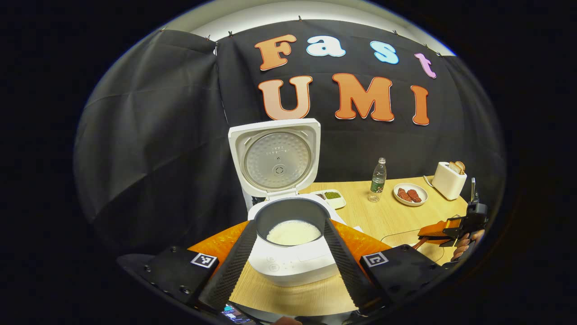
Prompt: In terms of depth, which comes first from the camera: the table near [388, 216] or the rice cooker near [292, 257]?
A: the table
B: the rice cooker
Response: B

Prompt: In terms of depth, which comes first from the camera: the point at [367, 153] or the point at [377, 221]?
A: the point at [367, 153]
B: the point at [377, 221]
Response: B

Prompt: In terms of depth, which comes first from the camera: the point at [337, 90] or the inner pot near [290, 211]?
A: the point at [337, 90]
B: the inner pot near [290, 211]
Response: B

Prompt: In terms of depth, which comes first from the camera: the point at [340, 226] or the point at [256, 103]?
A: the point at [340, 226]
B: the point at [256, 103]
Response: A

